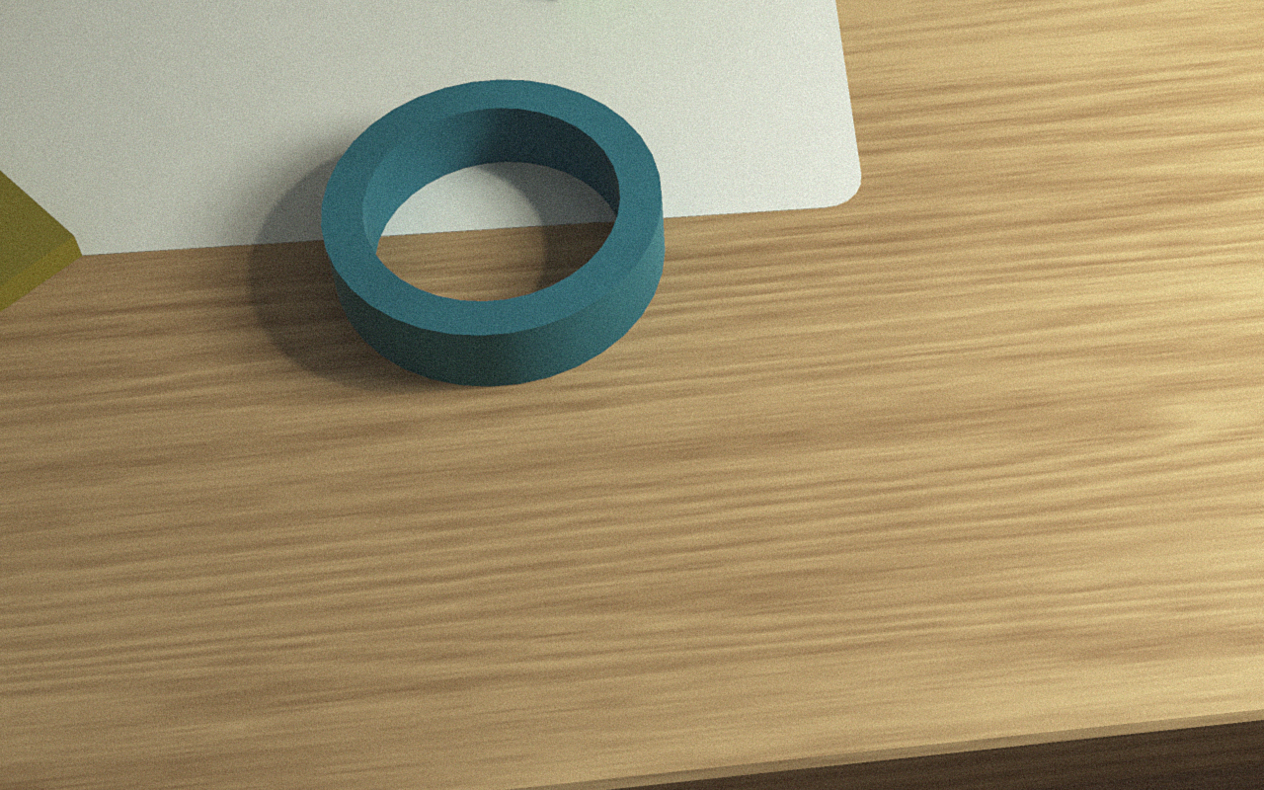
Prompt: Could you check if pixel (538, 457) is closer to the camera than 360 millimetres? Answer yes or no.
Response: no

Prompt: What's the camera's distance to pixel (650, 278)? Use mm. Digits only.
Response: 594

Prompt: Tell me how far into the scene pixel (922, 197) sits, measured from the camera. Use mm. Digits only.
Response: 621

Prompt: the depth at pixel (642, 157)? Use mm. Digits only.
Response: 603

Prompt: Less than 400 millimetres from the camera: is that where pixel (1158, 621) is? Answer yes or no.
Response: no

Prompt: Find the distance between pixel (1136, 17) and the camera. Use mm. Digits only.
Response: 663

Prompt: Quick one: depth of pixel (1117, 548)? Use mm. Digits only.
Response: 543

